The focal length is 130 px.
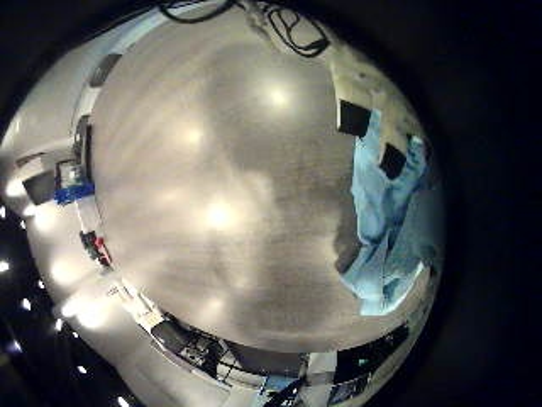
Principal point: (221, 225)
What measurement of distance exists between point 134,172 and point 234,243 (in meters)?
0.251

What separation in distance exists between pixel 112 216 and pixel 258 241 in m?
0.503

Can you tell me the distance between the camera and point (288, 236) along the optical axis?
12.8cm

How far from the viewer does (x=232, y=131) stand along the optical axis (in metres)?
0.117

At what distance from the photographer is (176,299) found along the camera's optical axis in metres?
0.318

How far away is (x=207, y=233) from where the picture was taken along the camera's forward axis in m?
0.180

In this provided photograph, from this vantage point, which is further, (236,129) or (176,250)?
(176,250)

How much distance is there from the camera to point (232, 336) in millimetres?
260

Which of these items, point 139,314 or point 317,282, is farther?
point 139,314

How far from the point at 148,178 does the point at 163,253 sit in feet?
0.518

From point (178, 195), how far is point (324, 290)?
0.244m

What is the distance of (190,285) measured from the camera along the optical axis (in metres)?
0.253

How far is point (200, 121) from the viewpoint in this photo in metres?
0.128

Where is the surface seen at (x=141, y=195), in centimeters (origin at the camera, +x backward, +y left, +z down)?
(-23.5, 16.6, -6.3)

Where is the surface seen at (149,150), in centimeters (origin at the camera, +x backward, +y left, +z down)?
(-18.4, 12.4, -13.3)

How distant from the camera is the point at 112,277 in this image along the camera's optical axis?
3.146m

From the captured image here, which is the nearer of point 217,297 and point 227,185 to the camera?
point 227,185
